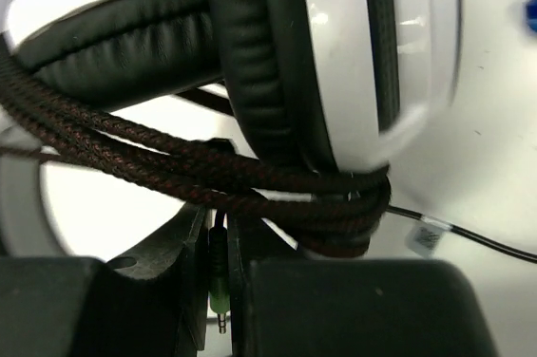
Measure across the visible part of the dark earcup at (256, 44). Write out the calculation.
Actual span ≈ 1.9 cm
Edge pixels: (219, 51), (309, 36)
Span in pixels = √((309 - 219)² + (51 - 36)²) = 91 px
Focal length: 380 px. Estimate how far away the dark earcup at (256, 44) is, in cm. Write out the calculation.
Distance from the camera = focal length × actual span / span in pixels = 380 × 1.9 / 91 = 7.9 cm
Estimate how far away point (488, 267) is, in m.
0.14
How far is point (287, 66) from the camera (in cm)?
7.8
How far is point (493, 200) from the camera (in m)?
0.13
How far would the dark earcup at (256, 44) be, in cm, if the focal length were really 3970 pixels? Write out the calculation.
Distance from the camera = focal length × actual span / span in pixels = 3970 × 1.9 / 91 = 82.9 cm
